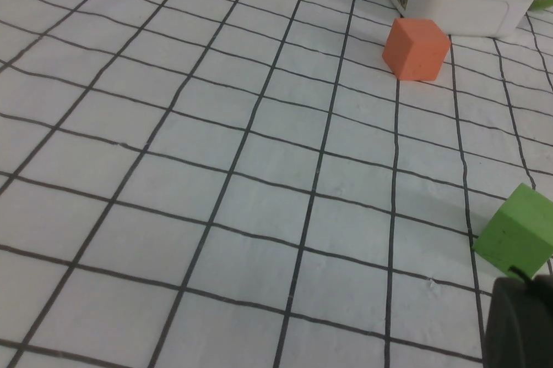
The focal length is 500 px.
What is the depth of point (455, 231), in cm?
29.7
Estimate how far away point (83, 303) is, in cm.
20.8
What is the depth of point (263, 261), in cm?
24.6
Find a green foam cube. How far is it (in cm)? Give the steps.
Position in the image: (523, 231)
Edges: (498, 269), (548, 200)
Size in the image = sqrt((548 - 498)^2 + (269 - 200)^2) = 85 px
True size: about 4.9 cm
Distance = focal length * true size / size in the image = 500 * 4.9 / 85 = 28.8 cm
